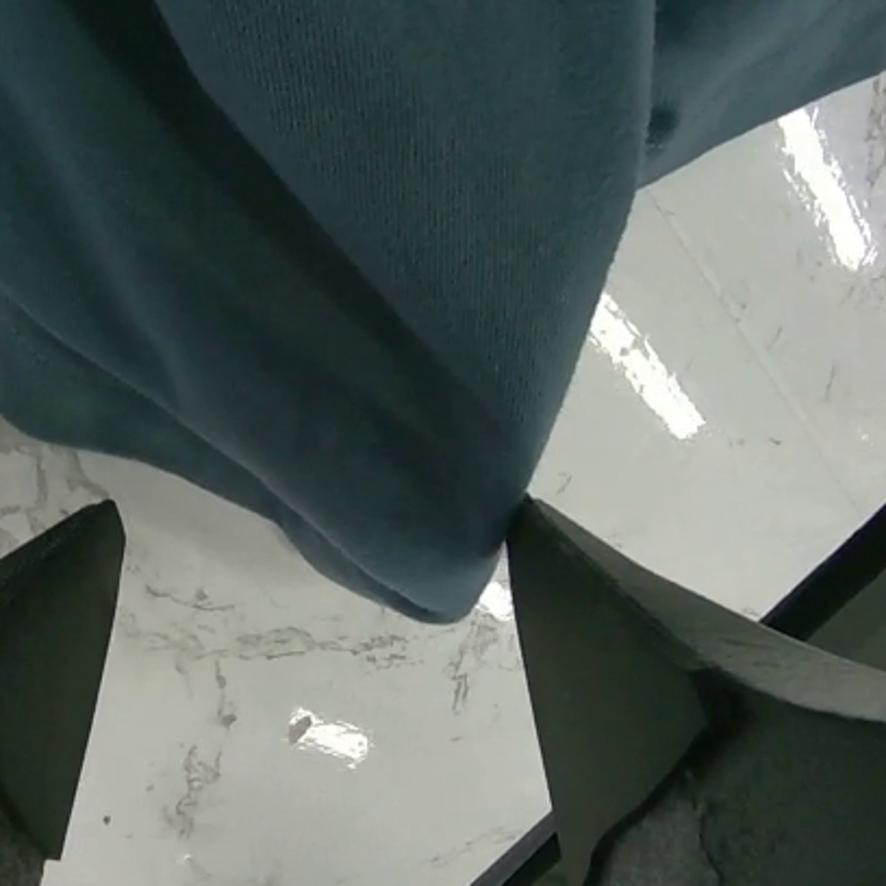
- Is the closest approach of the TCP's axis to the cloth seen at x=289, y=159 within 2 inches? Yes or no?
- No.
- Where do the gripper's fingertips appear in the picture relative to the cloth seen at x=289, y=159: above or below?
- Below.
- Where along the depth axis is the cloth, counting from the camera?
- 4 inches.
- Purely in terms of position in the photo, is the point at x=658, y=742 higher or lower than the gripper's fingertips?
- Lower.
